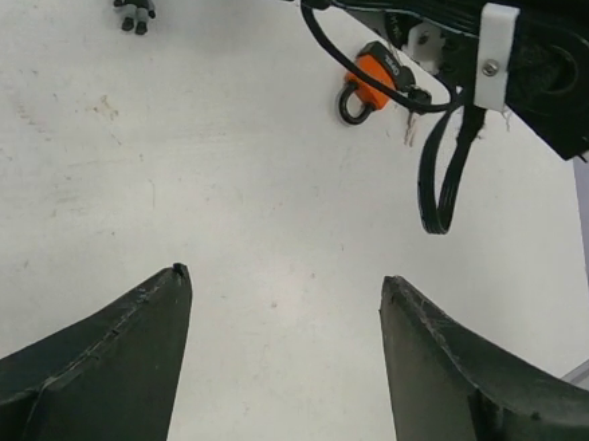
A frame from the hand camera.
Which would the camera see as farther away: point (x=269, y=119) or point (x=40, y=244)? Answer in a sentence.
Point (x=269, y=119) lies farther out.
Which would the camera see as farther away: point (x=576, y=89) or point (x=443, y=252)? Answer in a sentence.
Point (x=443, y=252) lies farther out.
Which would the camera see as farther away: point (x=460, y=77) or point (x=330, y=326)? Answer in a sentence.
Point (x=330, y=326) lies farther out.
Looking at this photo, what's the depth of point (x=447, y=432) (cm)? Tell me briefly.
7.8 centimetres or so.
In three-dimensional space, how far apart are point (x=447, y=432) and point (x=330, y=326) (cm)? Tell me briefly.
About 40.3 centimetres apart.
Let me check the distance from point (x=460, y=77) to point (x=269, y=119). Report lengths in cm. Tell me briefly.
About 25.0 centimetres.
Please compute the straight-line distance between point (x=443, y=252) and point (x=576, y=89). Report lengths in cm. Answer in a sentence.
That's roughly 38.7 centimetres.
